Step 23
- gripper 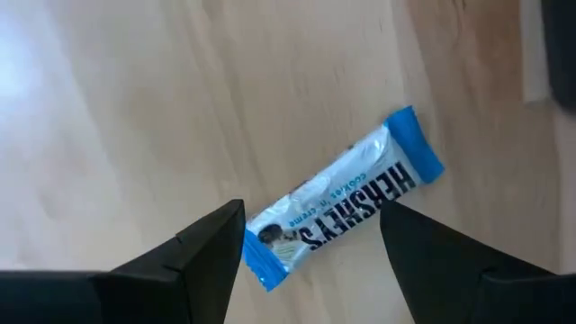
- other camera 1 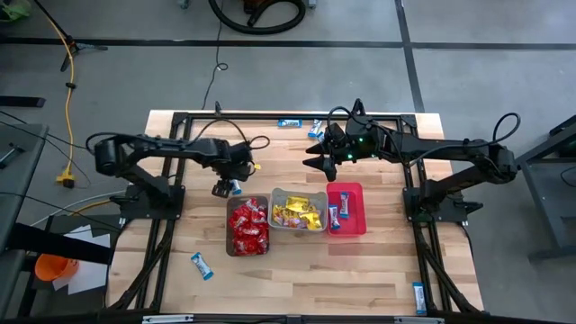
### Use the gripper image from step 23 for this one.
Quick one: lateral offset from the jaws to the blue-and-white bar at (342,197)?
I'd say 1.2 cm to the right.

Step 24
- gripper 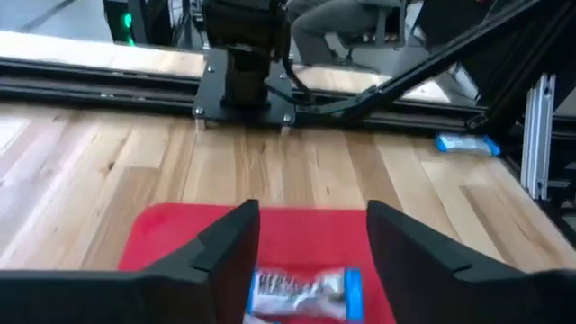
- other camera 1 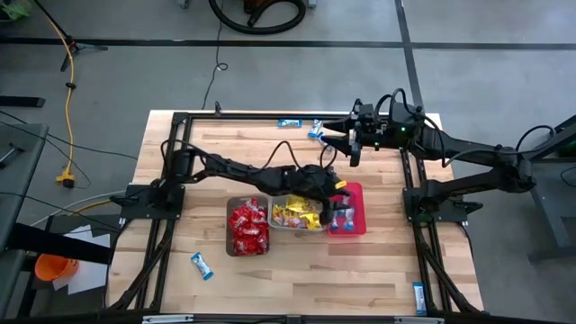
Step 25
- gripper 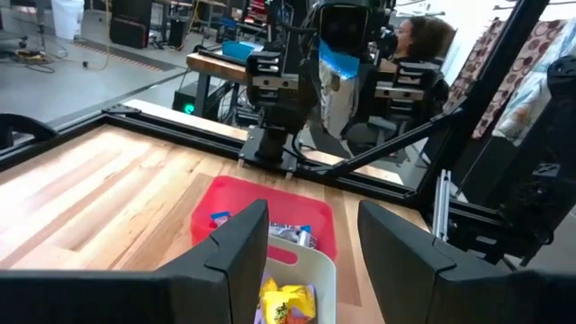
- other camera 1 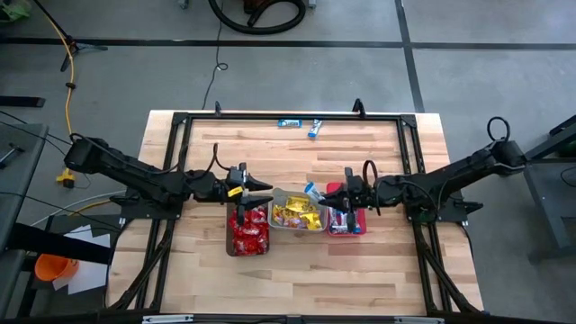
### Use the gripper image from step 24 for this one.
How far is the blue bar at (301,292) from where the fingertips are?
I'd put it at 12.5 cm.

